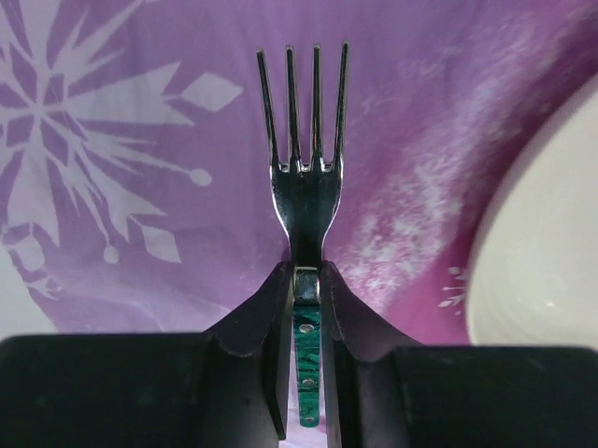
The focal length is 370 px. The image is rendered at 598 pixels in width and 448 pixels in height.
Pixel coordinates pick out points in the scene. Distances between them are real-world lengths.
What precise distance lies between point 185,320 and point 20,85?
0.109 metres

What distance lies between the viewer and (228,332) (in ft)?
0.258

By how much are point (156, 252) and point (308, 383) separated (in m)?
0.093

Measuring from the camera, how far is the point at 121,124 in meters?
0.119

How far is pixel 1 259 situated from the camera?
14.4 cm

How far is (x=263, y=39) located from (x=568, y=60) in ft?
0.324

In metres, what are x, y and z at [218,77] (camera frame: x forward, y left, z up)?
(0.114, 0.027, 0.046)

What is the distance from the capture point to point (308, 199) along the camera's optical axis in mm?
124

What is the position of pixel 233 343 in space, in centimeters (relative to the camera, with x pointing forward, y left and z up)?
(7.1, 1.4, -2.3)

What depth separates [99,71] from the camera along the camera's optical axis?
0.111 m

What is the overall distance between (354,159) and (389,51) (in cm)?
3.6

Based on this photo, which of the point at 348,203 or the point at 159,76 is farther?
the point at 348,203

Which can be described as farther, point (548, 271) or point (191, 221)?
point (548, 271)

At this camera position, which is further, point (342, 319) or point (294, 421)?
point (294, 421)

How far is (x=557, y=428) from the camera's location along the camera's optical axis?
0.095 ft

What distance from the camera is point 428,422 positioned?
29 mm

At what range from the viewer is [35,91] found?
112mm

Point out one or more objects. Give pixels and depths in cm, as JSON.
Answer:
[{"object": "fork", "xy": [304, 186], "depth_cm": 12.3}]
